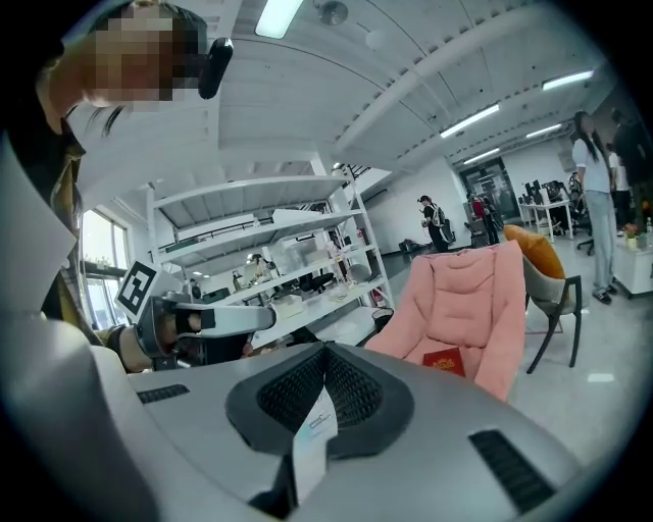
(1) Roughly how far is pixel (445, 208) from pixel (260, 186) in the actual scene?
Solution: 189.1 inches or so.
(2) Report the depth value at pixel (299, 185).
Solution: It's about 56.7 inches away.
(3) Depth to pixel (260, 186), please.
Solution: I'd say 47.2 inches.
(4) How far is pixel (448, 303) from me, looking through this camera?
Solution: Maybe 28.4 inches.
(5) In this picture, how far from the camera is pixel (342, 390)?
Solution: The camera is 3.2 inches from pixel (342, 390).
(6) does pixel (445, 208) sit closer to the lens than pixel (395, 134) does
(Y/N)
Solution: N
